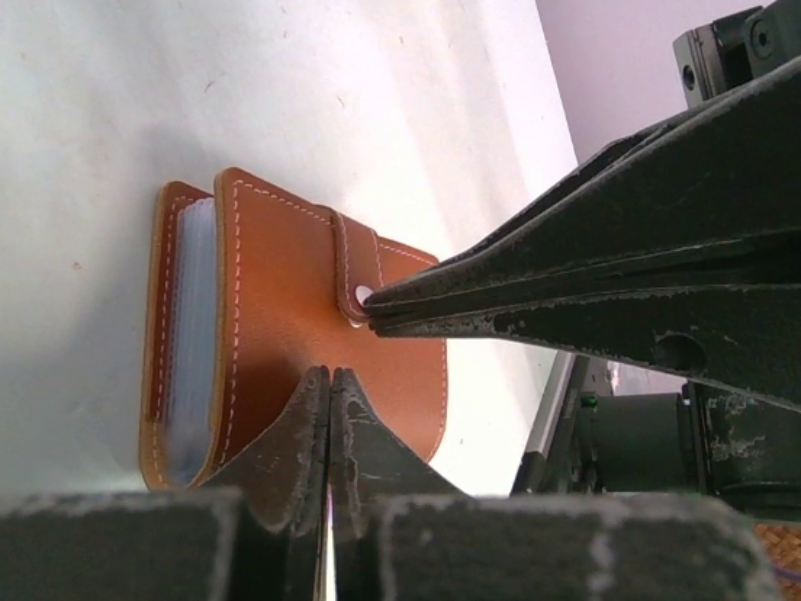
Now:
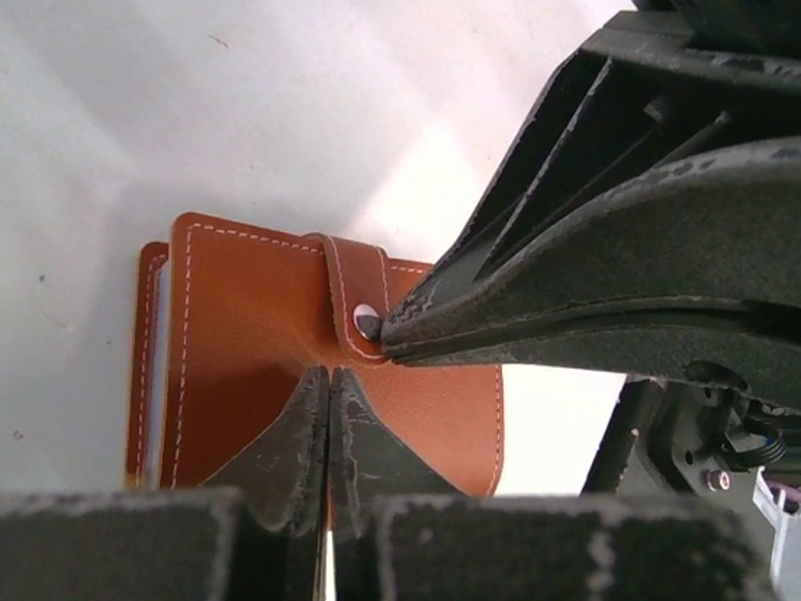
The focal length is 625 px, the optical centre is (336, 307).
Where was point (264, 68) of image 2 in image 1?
[362, 133]
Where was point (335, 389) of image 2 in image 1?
on the gripper
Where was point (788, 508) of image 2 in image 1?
hidden
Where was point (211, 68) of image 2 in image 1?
[334, 121]
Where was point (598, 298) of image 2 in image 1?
moved
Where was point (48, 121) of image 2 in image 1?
[242, 123]
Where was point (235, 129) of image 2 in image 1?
[343, 174]
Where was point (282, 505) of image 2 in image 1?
on the gripper
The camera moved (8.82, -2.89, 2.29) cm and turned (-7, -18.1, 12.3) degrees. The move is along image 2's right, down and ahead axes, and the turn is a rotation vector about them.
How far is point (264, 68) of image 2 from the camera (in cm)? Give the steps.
Match in image 1: (362, 133)
Lens distortion: small
Without the rotation = (362, 133) rotated by (7, 18.1, -12.3) degrees = (522, 10)
Shift in x = 522 - 264 = 258 px
Pixels from centre = 522 - 336 = 186 px
Depth = (focal length × move right - pixels from centre × move ahead) / shift = (625 × 8.82 - 186 × 2.29) / 258 = (5512.5 - 425.94) / 258 = 5086.56 / 258 = 19.7 cm
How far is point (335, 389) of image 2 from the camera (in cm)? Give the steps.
Match in image 1: it moves with the camera, so can't triangulate
Estimated depth ≈ 12.8 cm
